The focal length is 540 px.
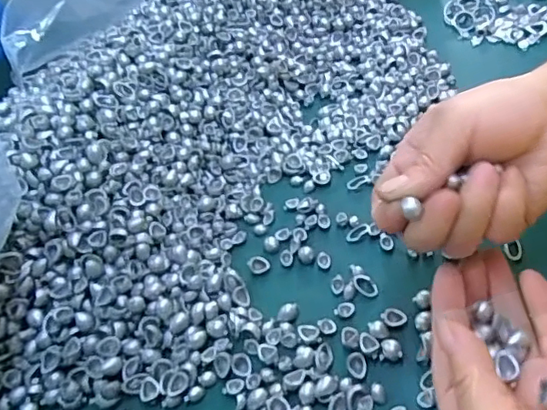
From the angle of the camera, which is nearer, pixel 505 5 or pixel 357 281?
pixel 357 281

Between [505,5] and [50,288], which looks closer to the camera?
[50,288]

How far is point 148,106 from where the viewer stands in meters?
0.411

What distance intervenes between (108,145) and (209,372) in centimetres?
16.7

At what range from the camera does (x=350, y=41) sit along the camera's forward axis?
0.463m

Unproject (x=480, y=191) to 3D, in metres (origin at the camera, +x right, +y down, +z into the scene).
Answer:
(0.096, -0.006, 0.243)

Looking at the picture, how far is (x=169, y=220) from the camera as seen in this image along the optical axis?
38.2 cm

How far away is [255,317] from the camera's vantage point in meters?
0.339

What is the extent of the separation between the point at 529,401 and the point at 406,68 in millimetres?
273

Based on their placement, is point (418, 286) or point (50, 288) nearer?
point (418, 286)

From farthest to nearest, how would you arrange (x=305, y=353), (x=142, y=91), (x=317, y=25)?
(x=317, y=25) → (x=142, y=91) → (x=305, y=353)

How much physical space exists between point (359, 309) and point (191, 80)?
215 millimetres

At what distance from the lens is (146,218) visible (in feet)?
1.241

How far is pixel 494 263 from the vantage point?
270 millimetres

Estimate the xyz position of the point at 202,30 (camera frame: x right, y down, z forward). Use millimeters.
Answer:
(-56, -144, 445)

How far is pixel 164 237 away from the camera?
1.236 ft

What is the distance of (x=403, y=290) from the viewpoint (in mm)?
322

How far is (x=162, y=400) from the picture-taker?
32.7 cm

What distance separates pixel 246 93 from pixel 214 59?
3.7cm

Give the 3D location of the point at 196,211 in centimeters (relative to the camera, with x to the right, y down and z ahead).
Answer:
(-4.8, 0.2, 39.0)

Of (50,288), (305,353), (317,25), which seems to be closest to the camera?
(305,353)

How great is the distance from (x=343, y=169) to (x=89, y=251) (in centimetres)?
16.8

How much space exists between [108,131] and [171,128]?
0.042 m
